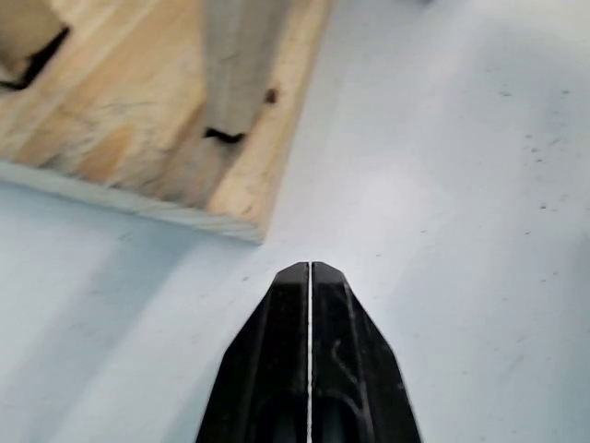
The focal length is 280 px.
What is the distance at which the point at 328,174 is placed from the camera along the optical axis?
14.6 cm

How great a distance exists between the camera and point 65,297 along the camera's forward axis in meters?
0.115

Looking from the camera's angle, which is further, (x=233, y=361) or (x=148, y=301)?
(x=148, y=301)

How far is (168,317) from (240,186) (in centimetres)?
6.3

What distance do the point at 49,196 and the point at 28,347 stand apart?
6.3 cm

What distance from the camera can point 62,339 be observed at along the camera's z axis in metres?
0.111

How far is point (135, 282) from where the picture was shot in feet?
0.392

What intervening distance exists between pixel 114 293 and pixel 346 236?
105 millimetres

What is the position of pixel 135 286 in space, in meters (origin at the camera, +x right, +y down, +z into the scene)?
(-0.072, 0.019, 0.119)

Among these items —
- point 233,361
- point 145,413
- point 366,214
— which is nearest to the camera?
point 233,361

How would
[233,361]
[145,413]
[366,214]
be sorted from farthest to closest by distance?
[366,214] → [145,413] → [233,361]

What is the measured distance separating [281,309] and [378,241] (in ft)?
0.270

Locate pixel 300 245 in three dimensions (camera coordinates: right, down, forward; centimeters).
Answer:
(-0.2, 0.1, 13.2)

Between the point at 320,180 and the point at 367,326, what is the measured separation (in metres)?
0.093

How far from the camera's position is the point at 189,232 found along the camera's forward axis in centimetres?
12.6

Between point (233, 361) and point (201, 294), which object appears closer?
point (233, 361)

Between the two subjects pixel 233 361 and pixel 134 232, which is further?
pixel 134 232

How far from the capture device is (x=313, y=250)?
132 millimetres

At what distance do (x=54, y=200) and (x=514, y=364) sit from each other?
217 millimetres

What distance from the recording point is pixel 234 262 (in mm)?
126

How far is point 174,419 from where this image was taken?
0.108 m

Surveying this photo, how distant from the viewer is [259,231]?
4.71 inches

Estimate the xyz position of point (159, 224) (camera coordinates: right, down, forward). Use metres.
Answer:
(-0.065, -0.008, 0.125)
